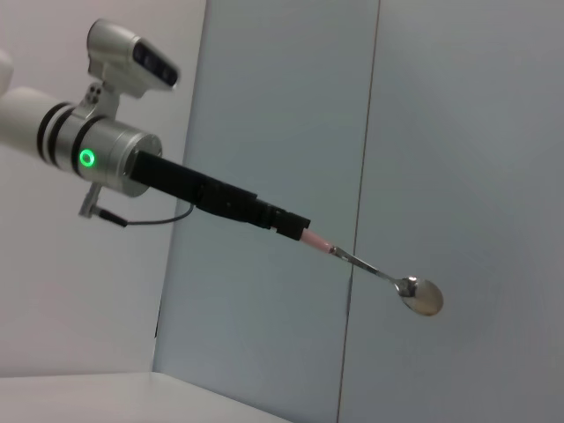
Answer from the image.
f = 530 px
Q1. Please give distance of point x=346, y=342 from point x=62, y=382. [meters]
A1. Around 0.418 m.

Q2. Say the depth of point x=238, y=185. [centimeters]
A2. 89.7 cm from the camera.

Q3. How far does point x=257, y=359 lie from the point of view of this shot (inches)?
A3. That's 31.4 in.

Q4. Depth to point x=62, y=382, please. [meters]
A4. Estimated at 0.780 m.

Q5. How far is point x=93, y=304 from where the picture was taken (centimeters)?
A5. 85.7 cm from the camera.

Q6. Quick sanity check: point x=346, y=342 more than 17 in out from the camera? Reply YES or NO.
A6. YES

